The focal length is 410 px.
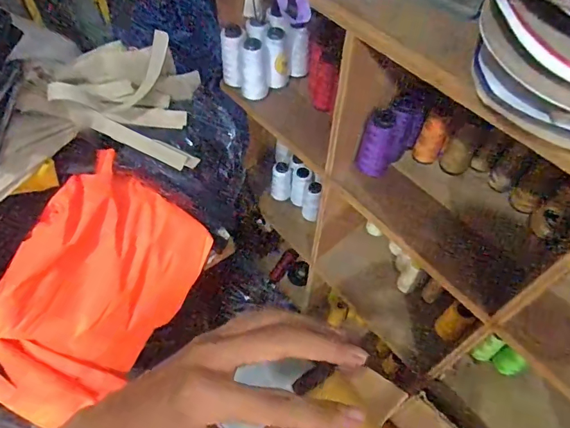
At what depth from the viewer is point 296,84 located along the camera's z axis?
2.751 ft

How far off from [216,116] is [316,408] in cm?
73.1

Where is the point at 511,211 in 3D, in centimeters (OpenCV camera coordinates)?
(36.8, -0.4, 67.2)

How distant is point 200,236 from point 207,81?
325 millimetres

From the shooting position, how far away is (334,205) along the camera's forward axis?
79.7 cm

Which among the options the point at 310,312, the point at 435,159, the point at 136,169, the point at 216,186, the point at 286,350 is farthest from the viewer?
the point at 310,312

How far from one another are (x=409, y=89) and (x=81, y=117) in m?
0.544

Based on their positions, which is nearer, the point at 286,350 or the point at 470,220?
the point at 286,350

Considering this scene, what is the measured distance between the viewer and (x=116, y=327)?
0.821m

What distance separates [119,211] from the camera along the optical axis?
770 millimetres

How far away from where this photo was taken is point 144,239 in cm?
81.7

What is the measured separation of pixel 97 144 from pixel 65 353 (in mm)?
399

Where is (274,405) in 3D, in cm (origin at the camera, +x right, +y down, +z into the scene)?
(-0.6, 10.0, 21.7)

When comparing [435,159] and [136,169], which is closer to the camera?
[435,159]

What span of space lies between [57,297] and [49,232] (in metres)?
0.126

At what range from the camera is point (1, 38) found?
1.945ft

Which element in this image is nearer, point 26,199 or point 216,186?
point 26,199

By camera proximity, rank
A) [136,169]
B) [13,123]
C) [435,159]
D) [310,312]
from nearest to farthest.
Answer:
[13,123] → [435,159] → [136,169] → [310,312]

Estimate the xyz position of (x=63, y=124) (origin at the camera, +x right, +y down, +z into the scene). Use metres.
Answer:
(-0.369, -0.148, 0.687)

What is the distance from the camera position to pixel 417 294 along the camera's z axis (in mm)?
903

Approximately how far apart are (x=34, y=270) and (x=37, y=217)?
0.087m

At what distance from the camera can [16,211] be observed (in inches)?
25.45

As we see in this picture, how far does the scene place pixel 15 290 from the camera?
669 millimetres
